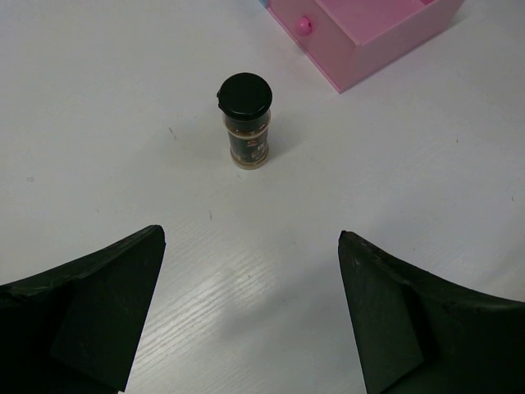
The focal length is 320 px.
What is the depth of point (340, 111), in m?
0.352
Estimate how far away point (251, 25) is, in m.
0.385
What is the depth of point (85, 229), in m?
0.313
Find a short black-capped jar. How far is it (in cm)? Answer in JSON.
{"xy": [244, 93], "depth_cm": 24.0}
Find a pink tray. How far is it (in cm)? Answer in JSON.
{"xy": [350, 37], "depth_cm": 29.2}
